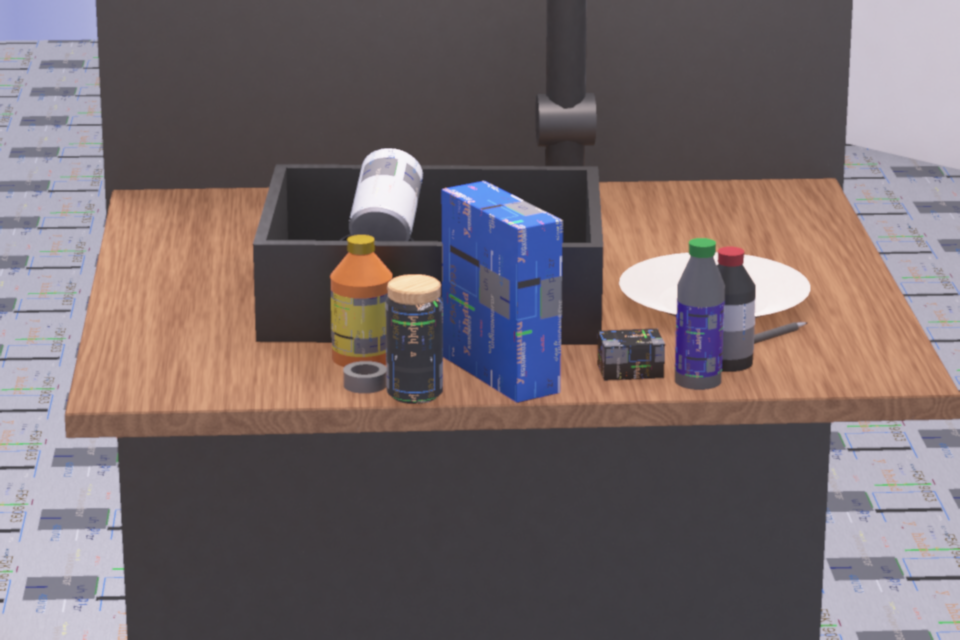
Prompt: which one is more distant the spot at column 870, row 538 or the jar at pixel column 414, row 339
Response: spot at column 870, row 538

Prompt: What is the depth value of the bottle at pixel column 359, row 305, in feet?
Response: 10.1

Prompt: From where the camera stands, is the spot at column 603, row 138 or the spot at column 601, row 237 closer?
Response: spot at column 601, row 237

